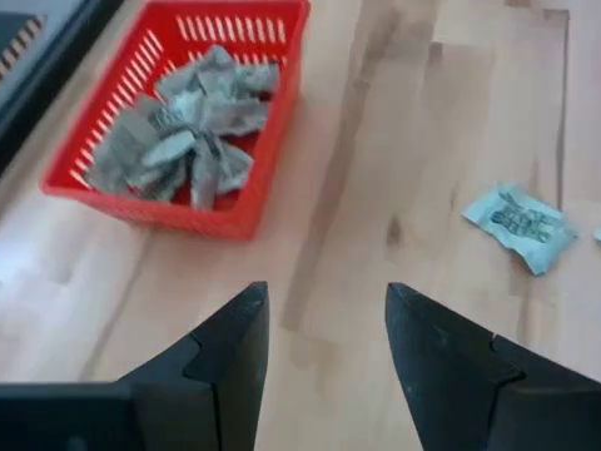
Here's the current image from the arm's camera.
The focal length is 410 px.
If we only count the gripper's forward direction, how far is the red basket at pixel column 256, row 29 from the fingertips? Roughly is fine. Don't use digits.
nineteen centimetres
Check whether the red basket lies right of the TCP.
no
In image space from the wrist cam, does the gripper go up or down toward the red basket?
up
